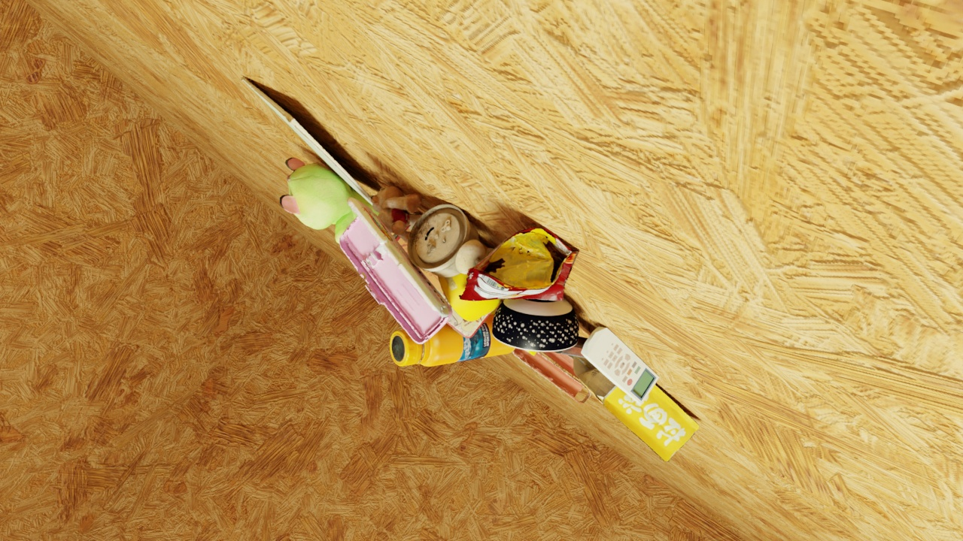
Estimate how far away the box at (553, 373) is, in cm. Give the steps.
Edges: (517, 349), (586, 400)
Physical size ≈ 16.9 cm
Size in the image = sqrt((586 - 517)^2 + (400 - 349)^2) = 86 px
Focal length ≈ 690 px
Distance from the camera = focal length * physical size / size in the image = 690 * 16.9 / 86 = 135.6 cm
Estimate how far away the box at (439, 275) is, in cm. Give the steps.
Edges: (396, 211), (471, 334)
Physical size ≈ 23.4 cm
Size in the image = sqrt((471 - 396)^2 + (334 - 211)^2) = 144 px
Distance from the camera = focal length * physical size / size in the image = 690 * 23.4 / 144 = 112.1 cm
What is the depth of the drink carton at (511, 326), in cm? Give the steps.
Edges: (492, 326), (536, 349)
Physical size ≈ 9.4 cm
Size in the image = sqrt((536 - 492)^2 + (349 - 326)^2) = 50 px
Distance from the camera = focal length * physical size / size in the image = 690 * 9.4 / 50 = 129.7 cm
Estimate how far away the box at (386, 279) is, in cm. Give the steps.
Edges: (347, 205), (447, 322)
Physical size ≈ 21.1 cm
Size in the image = sqrt((447 - 347)^2 + (322 - 205)^2) = 154 px
Distance from the camera = focal length * physical size / size in the image = 690 * 21.1 / 154 = 94.5 cm
